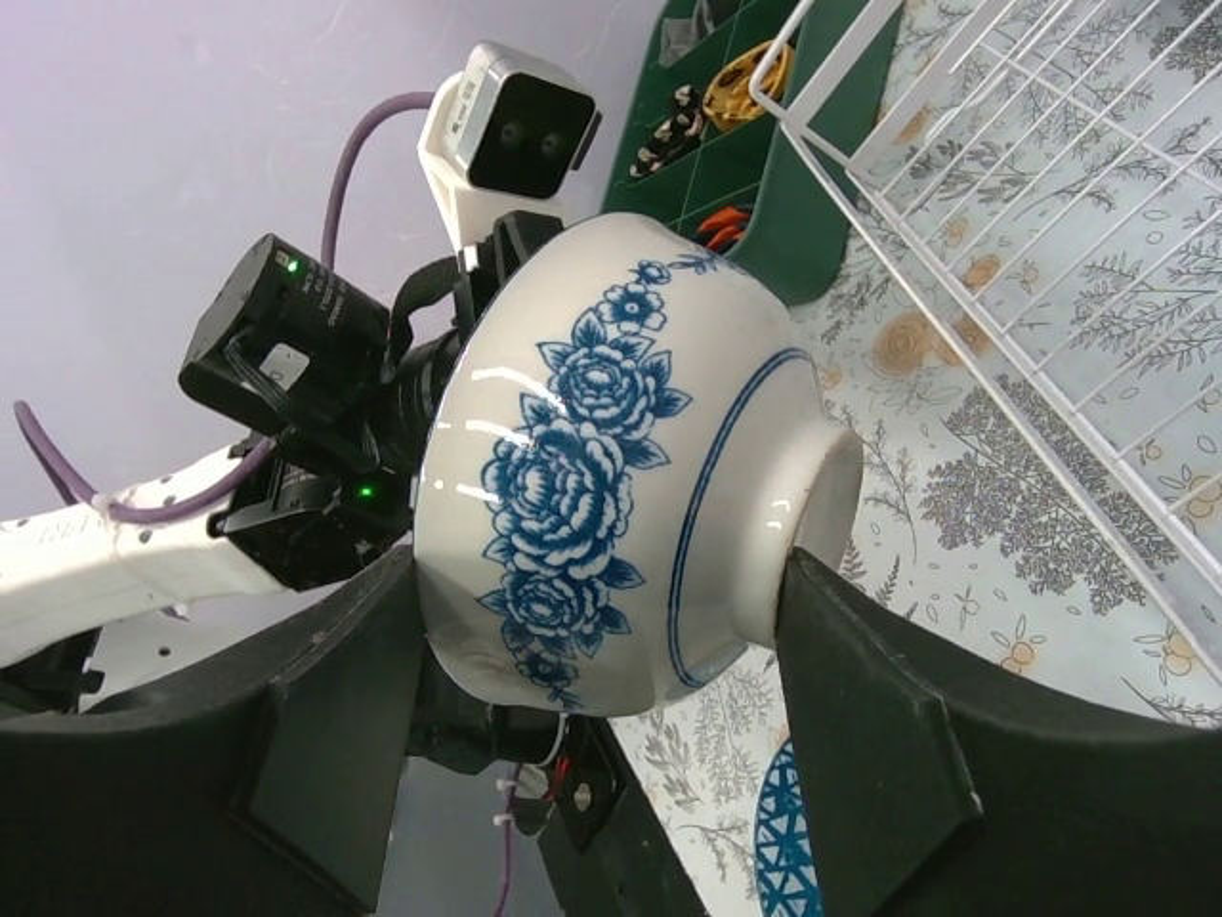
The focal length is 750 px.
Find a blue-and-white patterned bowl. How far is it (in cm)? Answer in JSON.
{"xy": [611, 461], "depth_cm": 12.1}
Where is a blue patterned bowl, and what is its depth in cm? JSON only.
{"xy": [783, 849], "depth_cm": 31.8}
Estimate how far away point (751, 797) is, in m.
0.43
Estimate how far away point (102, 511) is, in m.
0.36
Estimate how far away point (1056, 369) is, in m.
0.35
